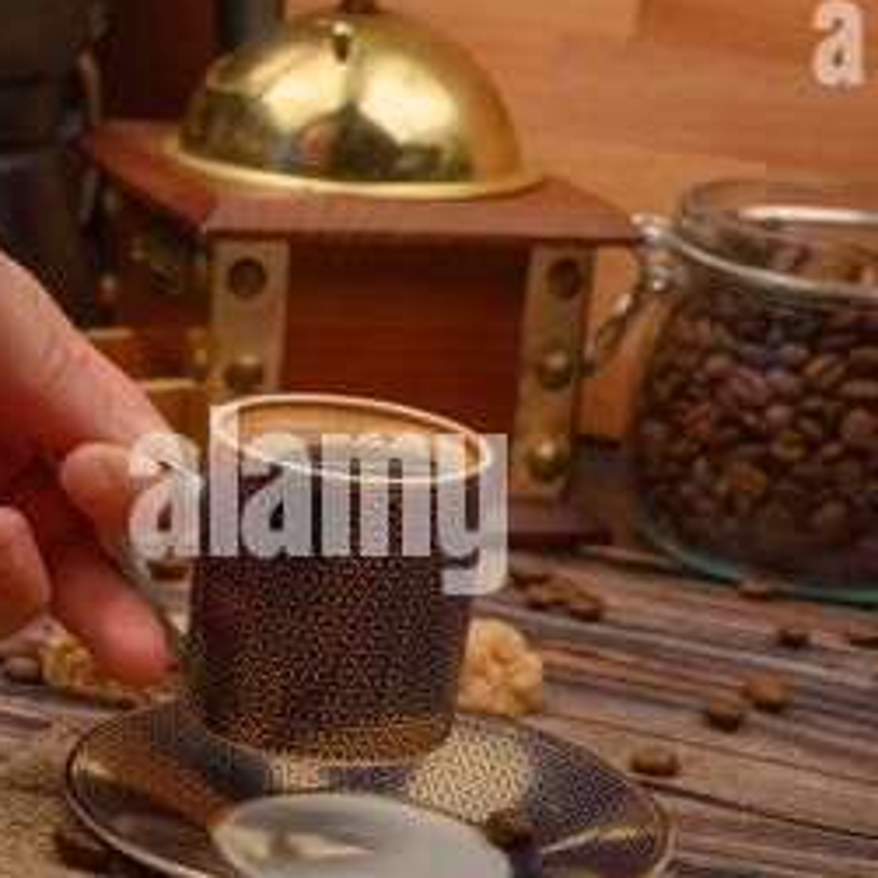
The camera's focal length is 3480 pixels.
What's the coffee cup located at (x=334, y=575)'s width?
=> 6.8 cm
What is the depth value of the saucer located at (x=369, y=827)?
=> 70.5 cm
How far does the camera sit from the coffee cup located at (x=334, y=575)?
=> 65.4 cm
